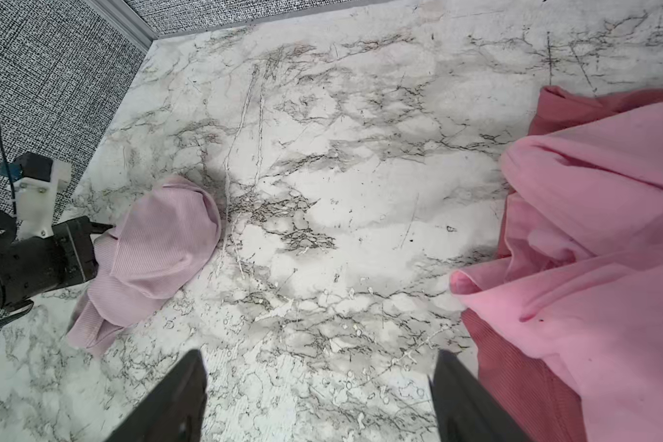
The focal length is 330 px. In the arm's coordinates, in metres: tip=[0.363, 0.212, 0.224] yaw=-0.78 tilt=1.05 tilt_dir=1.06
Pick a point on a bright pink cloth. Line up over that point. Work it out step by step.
Bright pink cloth: at (648, 283)
Going straight down, the gripper lands at: (430, 376)
Error right in the picture ≈ 0.118 m
Error up in the picture ≈ 0.032 m
Picture right, in the arm's axes = (cos(yaw), sin(yaw)) = (cos(-0.78), sin(-0.78)) = (0.711, -0.703)
Picture up, in the arm's axes = (-sin(yaw), cos(yaw)) = (0.703, 0.711)
Move = error right × picture right + error up × picture up = 0.118 × (0.711, -0.703) + 0.032 × (0.703, 0.711) = (0.106, -0.060) m
New position = tip + move = (0.363, 0.212) + (0.106, -0.060) = (0.469, 0.152) m
Distance to move = √(0.106² + (-0.060)²) = 0.122 m
Lined up to begin with (within 0.02 m)? 0.122 ≥ 0.02, so no
